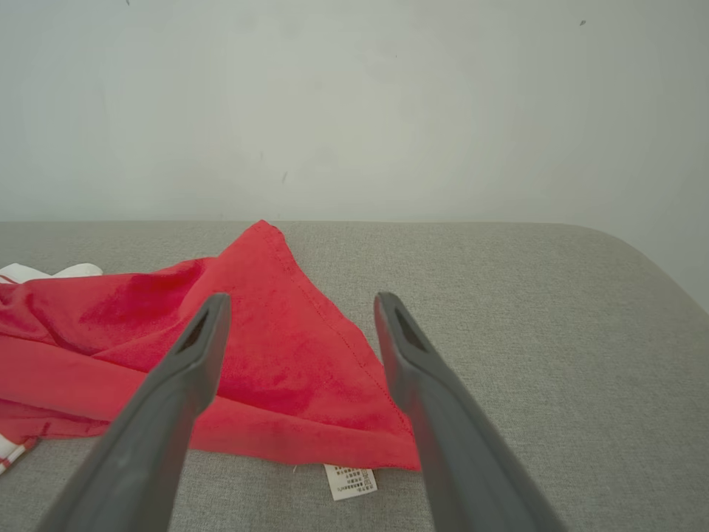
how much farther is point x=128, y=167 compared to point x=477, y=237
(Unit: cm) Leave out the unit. 11.9
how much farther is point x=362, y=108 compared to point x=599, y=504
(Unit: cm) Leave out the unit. 29.6
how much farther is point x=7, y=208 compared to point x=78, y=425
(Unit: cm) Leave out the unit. 37.7
